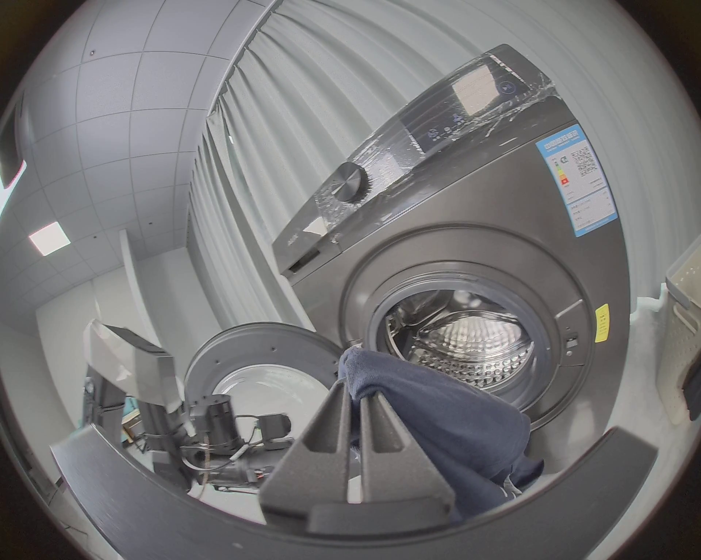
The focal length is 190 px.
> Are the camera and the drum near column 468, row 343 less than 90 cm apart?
yes
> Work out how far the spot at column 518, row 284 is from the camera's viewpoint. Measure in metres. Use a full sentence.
From the viewpoint of this photo, the spot at column 518, row 284 is 0.190 m away.
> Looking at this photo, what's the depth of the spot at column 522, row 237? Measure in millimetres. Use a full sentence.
The spot at column 522, row 237 lies at roughly 167 mm from the camera.
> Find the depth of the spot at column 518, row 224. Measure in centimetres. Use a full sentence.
From the lens, the spot at column 518, row 224 is about 16.4 cm away.
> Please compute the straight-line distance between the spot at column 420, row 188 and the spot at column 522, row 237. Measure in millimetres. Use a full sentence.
In the real scene, the spot at column 420, row 188 and the spot at column 522, row 237 are separated by 134 mm, point to point.
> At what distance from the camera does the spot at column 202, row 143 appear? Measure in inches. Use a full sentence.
Relative to the camera, the spot at column 202, row 143 sits at a depth of 57.3 in.
